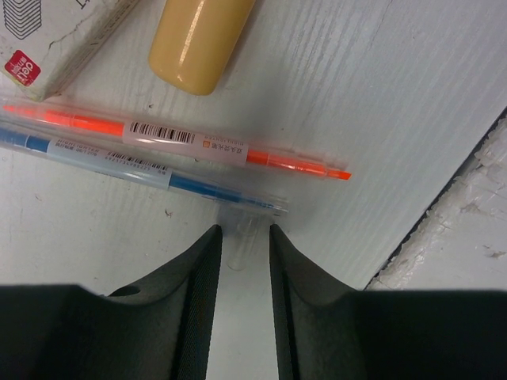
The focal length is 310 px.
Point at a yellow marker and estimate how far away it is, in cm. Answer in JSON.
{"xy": [200, 31], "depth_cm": 9.1}
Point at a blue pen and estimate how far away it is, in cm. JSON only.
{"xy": [71, 152], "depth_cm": 12.2}
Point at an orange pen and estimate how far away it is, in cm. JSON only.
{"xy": [166, 138], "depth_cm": 11.8}
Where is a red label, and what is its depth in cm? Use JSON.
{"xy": [21, 67], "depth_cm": 9.7}
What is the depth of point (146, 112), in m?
0.12
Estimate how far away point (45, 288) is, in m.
0.04
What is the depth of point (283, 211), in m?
0.14
